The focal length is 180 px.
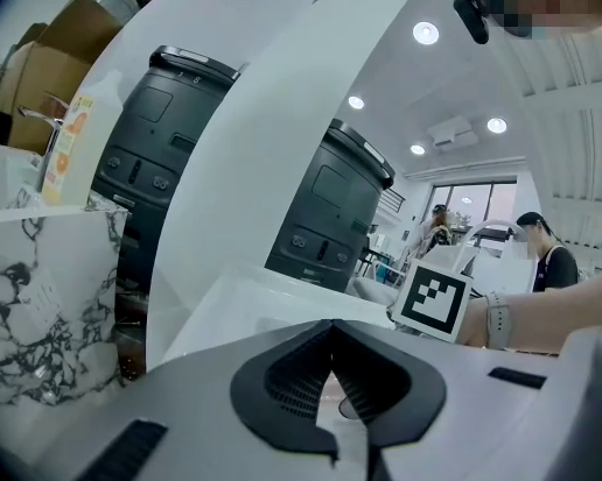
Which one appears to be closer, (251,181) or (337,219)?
(251,181)

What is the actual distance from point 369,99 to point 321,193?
5.374 meters

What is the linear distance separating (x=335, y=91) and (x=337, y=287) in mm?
767

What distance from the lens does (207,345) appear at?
143 millimetres

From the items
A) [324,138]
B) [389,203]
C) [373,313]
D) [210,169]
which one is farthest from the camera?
[389,203]

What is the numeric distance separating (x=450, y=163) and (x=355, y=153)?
6257 millimetres

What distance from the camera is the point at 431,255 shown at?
111.8cm

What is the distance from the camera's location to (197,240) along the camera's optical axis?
12.42 inches

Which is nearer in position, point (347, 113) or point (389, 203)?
point (347, 113)

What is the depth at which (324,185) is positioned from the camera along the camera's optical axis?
0.662 m

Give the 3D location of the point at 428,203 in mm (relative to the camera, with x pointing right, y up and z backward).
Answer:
(4956, 1454, -5698)

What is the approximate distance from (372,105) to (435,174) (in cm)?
334.3

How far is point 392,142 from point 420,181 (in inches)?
78.00

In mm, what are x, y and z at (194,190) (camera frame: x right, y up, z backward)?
(-197, 89, -299)

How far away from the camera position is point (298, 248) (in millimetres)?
682

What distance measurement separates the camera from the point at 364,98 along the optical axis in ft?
12.992

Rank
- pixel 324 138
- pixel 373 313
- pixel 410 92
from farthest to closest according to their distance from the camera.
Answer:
pixel 410 92 > pixel 324 138 > pixel 373 313

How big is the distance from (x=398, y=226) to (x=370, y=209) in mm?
6444

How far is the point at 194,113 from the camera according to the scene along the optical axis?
0.531 metres

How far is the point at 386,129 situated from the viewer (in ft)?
15.558

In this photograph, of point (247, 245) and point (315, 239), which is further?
point (315, 239)

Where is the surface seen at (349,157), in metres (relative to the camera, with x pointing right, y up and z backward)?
(0.195, 0.347, -0.670)

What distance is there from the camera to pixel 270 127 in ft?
0.985
